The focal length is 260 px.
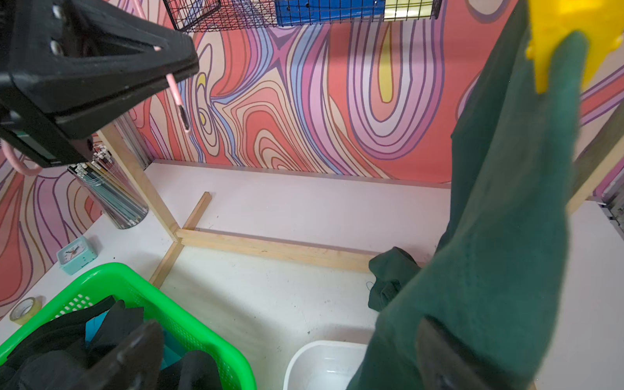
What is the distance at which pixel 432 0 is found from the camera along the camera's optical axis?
0.958ft

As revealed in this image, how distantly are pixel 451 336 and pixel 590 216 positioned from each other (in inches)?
26.60

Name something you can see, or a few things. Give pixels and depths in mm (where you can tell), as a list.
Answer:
- yellow clothespin (562,18): 69 mm
- dark green t-shirt (497,214)

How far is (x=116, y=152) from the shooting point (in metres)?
0.385

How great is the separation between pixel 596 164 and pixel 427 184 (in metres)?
0.392

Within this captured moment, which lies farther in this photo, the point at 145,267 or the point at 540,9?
the point at 145,267

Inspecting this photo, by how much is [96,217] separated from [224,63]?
0.559 metres

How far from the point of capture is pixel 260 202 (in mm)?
646

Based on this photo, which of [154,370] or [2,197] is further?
[2,197]

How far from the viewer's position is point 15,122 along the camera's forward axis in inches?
4.56

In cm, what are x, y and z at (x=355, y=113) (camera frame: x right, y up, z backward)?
(9.6, 17.4, -60.1)

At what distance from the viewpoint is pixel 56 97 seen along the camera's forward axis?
0.371 ft

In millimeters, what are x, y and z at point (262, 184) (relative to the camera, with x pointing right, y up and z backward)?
(-136, 27, -692)

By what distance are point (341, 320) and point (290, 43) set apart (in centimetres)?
50.4

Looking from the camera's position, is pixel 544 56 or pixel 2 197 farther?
pixel 2 197

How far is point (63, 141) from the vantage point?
13.4cm

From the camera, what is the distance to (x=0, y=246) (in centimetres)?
51.6

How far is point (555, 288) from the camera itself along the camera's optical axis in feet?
0.221
